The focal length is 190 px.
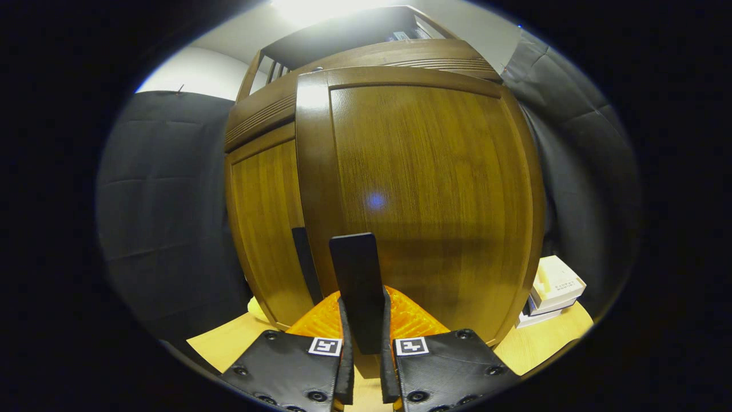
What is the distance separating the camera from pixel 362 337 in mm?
110

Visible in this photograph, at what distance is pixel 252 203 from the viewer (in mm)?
296

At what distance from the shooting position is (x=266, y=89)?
0.256 meters

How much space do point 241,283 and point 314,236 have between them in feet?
3.322

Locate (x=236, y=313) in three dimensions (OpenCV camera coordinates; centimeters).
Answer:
(-78.8, 70.6, 71.3)

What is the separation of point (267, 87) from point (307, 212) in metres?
0.333

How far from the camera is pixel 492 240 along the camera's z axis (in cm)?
19.2

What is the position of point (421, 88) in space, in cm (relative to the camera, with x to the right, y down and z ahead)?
(6.7, -17.4, 17.8)

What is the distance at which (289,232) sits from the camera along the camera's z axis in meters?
0.276

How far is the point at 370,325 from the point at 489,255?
0.179 m

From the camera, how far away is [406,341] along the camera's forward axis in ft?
0.203

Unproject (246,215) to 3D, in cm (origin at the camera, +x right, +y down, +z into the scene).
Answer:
(-24.0, 1.3, 30.6)

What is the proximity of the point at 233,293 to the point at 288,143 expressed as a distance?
41.37 inches

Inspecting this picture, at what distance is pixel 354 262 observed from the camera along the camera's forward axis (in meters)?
0.119

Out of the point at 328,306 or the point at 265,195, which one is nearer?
the point at 328,306

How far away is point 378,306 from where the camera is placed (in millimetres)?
116

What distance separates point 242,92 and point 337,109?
0.417 m

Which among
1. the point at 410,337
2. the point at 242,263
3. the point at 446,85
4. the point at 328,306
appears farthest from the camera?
the point at 242,263

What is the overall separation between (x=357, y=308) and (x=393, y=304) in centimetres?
2.6

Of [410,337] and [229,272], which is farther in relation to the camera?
[229,272]

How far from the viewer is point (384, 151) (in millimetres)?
192

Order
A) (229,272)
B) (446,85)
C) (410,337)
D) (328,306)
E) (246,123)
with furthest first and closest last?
(229,272) > (246,123) > (446,85) > (328,306) > (410,337)

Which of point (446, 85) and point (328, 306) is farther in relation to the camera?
point (446, 85)
